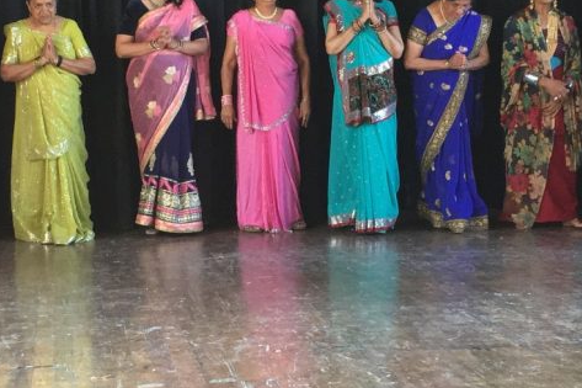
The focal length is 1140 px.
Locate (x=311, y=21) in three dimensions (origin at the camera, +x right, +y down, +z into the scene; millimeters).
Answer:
(116, -956, 6352)

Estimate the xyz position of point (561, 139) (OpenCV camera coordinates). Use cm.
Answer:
(146, -29, 616)

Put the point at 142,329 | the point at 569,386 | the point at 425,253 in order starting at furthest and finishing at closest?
the point at 425,253, the point at 142,329, the point at 569,386

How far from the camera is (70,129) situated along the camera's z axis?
5.88m

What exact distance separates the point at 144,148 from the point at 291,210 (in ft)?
2.78

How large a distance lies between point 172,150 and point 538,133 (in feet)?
6.38

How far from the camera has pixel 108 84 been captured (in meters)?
6.33

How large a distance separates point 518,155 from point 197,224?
69.4 inches

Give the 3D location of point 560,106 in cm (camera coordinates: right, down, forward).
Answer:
(143, -46, 606)

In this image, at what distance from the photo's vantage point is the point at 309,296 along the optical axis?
4368mm

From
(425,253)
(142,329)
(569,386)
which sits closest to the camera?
(569,386)

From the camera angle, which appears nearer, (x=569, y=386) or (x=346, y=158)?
(x=569, y=386)

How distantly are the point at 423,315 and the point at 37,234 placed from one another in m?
2.61

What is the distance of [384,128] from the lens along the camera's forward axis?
6.00 m

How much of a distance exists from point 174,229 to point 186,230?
0.22 feet

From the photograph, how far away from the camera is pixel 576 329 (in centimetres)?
378

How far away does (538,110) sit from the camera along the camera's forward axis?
6083 mm

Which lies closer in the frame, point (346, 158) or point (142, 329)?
point (142, 329)

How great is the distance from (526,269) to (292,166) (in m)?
1.67

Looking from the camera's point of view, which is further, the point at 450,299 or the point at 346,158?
the point at 346,158

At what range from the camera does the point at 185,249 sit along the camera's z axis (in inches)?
219

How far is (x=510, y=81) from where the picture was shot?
6.08 meters

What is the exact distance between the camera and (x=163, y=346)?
3.62m
